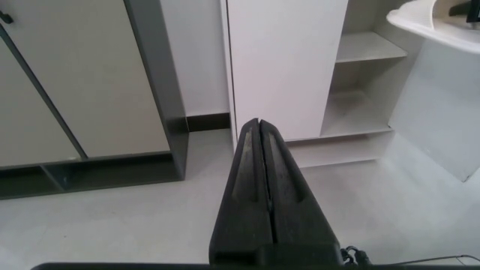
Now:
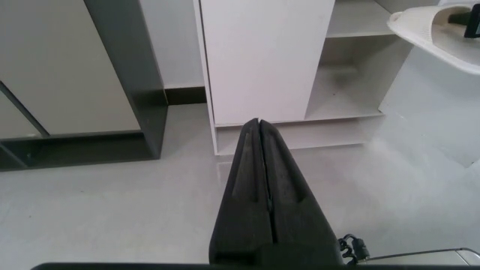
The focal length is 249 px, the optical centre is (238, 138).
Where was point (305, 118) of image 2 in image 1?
[320, 134]
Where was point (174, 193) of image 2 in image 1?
[200, 211]
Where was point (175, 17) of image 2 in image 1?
[199, 52]
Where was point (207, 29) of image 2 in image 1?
[234, 58]
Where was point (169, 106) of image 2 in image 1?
[190, 133]
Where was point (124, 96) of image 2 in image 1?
[159, 119]
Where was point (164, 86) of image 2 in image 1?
[186, 114]
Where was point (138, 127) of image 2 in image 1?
[167, 148]
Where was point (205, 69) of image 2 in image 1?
[231, 92]
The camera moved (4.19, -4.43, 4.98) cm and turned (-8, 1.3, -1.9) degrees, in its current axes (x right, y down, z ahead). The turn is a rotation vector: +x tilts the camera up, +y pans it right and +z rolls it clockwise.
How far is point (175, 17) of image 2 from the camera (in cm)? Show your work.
In image 1: (199, 52)
Lens distortion: small
Without the rotation = (199, 52) rotated by (8, -1.3, 1.9) degrees = (194, 9)
Parallax in x = 194 - 175 = 19 px
Pixels from centre = 194 - 238 = -44 px
Depth = (focal length × move right - pixels from centre × move ahead) / parallax = (249 × 4.19 - (-44) × 4.98) / 19 = (1043.31 - (-219.12)) / 19 = 1262.43 / 19 = 66.4 cm
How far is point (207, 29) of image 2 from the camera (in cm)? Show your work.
In image 1: (234, 58)
Lens distortion: small
Without the rotation = (234, 58) rotated by (8, -1.3, 1.9) degrees = (231, 17)
Parallax in x = 231 - 207 = 24 px
Pixels from centre = 231 - 238 = -7 px
Depth = (focal length × move right - pixels from centre × move ahead) / parallax = (249 × 4.19 - (-7) × 4.98) / 24 = (1043.31 - (-34.86)) / 24 = 1078.17 / 24 = 44.9 cm
